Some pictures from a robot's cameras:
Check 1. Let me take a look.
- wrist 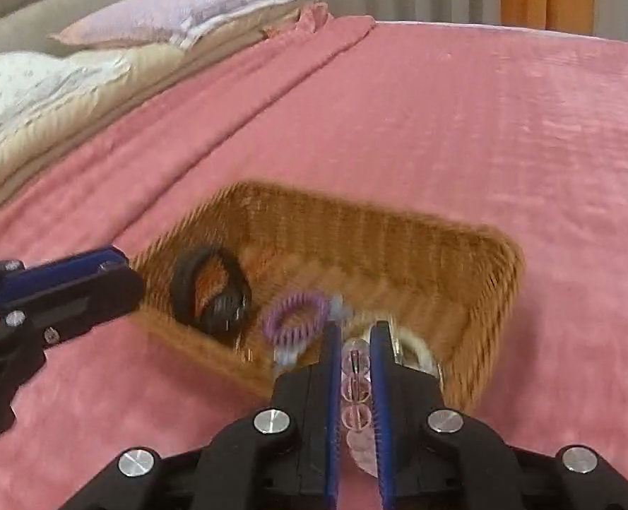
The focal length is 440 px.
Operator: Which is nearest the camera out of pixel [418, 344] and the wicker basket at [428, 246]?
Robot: pixel [418, 344]
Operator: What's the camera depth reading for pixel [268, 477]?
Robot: roughly 2.8 in
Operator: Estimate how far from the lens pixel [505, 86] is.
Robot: roughly 27.5 in
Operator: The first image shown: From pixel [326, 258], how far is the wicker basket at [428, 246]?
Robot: roughly 3.9 in
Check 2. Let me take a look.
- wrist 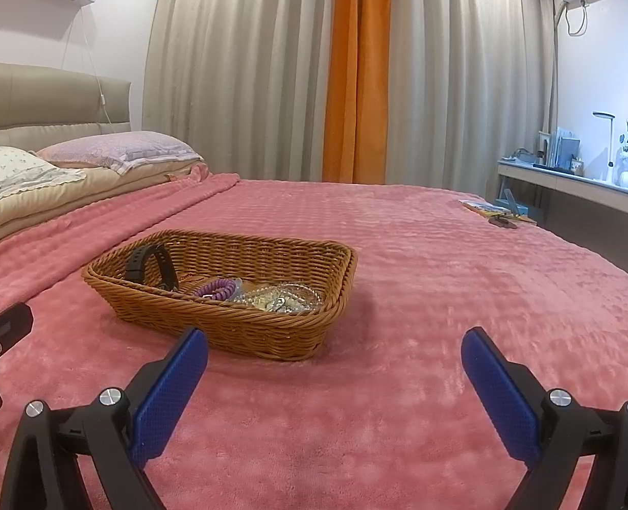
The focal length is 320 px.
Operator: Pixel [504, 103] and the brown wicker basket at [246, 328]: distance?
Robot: roughly 93.3 in
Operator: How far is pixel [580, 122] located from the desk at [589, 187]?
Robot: roughly 38.0 in
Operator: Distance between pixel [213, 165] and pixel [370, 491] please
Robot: roughly 85.6 in
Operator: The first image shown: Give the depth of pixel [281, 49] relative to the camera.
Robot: roughly 40.5 in
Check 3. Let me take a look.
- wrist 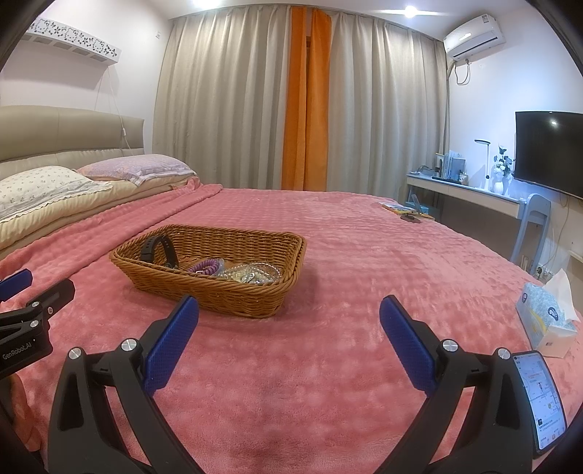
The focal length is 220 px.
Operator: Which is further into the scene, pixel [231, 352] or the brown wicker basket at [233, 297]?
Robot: the brown wicker basket at [233, 297]
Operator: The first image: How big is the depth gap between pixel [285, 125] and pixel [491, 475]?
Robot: roughly 23.8 in
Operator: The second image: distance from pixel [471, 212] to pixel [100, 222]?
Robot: roughly 42.6 in
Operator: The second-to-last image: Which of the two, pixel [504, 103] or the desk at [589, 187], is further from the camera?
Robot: pixel [504, 103]
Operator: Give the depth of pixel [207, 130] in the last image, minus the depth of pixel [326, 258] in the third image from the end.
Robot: 57.9 in
